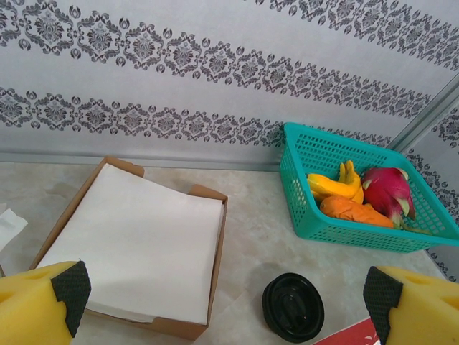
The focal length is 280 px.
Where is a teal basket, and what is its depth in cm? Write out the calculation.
Position in the image: (316, 151)
Edge pixels: (281, 178), (439, 201)
Apparent span = sqrt((439 - 281)^2 + (201 - 178)^2) = 160 px
Real span: about 34.4 cm
Distance from the camera = focal length * real span / apparent span = 280 * 34.4 / 160 = 60.2 cm
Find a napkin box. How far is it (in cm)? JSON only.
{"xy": [190, 330], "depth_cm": 33.5}
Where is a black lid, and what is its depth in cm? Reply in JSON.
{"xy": [294, 314], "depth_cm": 40.5}
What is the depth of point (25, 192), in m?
0.417
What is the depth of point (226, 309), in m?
0.399
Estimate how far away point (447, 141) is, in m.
0.680
